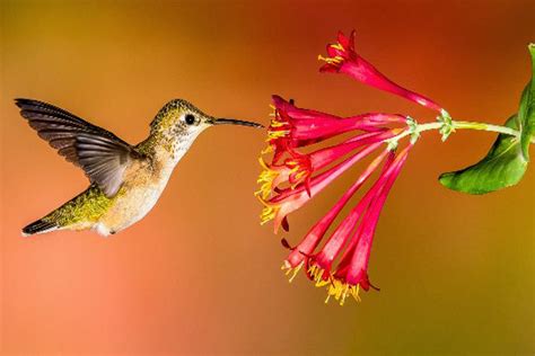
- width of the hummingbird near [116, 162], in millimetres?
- 31 mm
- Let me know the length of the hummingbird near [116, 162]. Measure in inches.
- 3.2 in
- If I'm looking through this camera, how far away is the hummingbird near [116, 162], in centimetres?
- 34.6 cm
